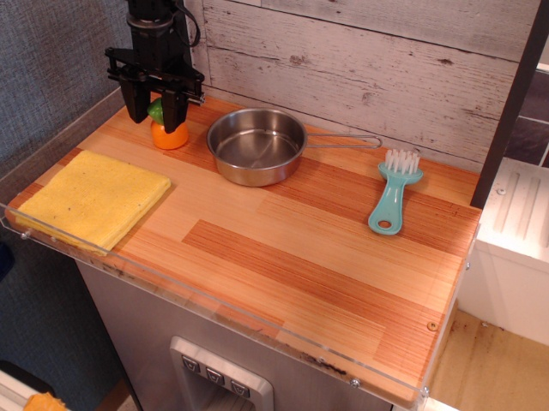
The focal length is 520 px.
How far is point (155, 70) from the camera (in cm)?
46.8
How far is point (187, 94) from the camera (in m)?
0.481
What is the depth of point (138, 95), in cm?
50.6
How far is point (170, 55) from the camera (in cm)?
47.2
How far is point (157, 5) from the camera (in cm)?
42.7
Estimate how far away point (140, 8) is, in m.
0.431
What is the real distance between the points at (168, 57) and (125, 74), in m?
0.048
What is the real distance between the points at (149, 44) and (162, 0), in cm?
4.1
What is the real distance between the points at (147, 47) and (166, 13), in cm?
3.4
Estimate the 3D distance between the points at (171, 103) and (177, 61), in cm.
4.0
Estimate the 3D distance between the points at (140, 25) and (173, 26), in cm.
3.6
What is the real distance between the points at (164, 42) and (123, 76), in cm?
5.8
